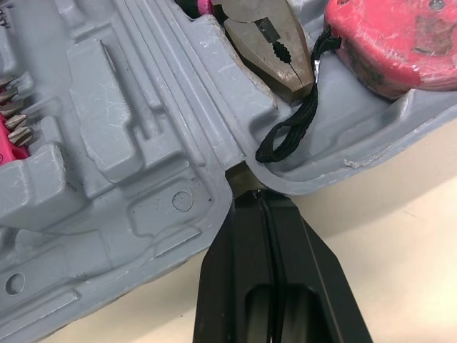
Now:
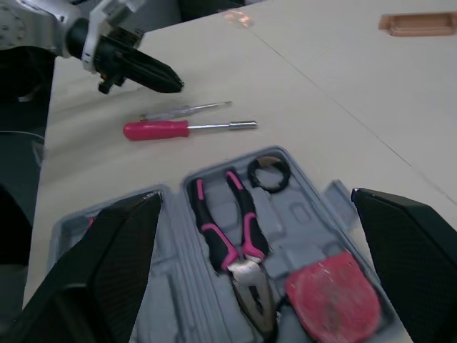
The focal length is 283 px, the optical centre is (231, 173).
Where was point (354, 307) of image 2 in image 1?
out of view
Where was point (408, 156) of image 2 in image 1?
out of view
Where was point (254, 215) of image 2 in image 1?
out of view
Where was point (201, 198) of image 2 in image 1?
out of view
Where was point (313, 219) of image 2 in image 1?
out of view
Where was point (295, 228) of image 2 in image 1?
out of view
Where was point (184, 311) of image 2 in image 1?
[138, 85]
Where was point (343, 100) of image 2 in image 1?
out of view
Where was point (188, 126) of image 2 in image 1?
out of view
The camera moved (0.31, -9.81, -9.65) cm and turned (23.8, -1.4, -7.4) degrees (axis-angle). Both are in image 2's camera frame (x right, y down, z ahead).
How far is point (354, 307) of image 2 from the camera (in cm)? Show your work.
Same point in image 1: out of view, so can't triangulate
Depth ≈ 20.3 cm
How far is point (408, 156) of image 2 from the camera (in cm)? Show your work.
Same point in image 1: out of view, so can't triangulate
Depth ≈ 32.0 cm
